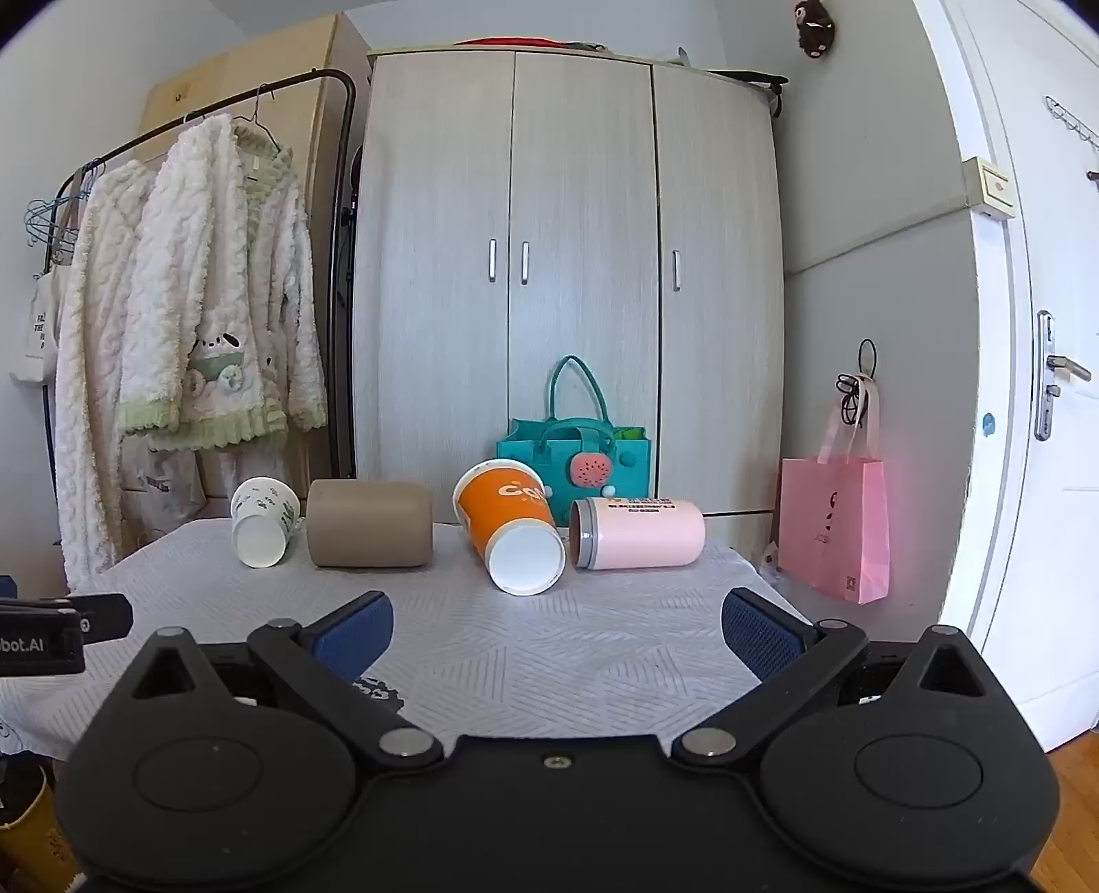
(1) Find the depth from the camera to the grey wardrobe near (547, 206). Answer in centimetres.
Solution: 103.8 centimetres
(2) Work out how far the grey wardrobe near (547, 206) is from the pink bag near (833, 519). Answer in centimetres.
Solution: 90.2 centimetres
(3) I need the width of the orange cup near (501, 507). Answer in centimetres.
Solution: 6.5 centimetres
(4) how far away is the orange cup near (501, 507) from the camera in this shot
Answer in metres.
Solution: 0.398 metres
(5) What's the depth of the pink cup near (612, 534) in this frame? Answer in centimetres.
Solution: 41.0 centimetres
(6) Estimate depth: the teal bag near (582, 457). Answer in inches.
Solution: 36.8 inches
